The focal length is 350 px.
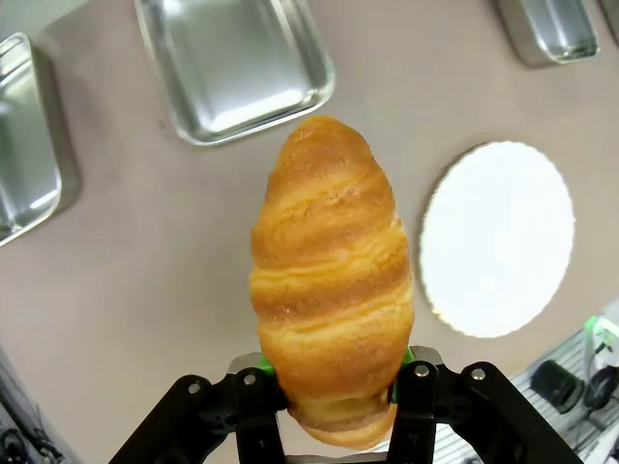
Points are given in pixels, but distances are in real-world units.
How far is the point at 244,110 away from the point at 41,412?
0.450 metres

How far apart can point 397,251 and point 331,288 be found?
23 mm

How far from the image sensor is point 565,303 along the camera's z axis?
392mm

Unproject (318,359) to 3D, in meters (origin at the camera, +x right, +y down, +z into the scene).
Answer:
(0.003, 0.036, 0.100)

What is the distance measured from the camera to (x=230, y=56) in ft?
0.934

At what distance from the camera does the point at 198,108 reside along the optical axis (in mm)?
289

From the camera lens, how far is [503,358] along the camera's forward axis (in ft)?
1.281

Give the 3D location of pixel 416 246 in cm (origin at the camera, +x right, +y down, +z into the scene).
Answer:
(10.7, 1.0, 34.2)

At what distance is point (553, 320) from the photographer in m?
0.394

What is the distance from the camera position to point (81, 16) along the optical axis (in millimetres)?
251

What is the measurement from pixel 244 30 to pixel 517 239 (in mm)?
360

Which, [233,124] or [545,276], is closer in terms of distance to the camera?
[233,124]

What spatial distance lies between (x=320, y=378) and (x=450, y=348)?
327 mm

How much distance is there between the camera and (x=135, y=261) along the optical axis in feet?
1.007

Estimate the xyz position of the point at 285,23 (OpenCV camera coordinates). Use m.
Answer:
(-0.022, -0.199, 0.285)

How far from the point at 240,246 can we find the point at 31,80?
11.33 inches

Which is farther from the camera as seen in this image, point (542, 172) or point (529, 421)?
point (542, 172)

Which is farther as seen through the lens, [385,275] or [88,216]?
[88,216]

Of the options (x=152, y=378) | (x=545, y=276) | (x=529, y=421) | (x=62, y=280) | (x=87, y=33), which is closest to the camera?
(x=529, y=421)

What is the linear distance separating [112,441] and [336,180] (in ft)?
1.453

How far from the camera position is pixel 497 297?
0.356 meters

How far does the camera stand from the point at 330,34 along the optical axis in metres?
0.294

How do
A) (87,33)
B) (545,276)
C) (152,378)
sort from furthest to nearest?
(545,276)
(152,378)
(87,33)
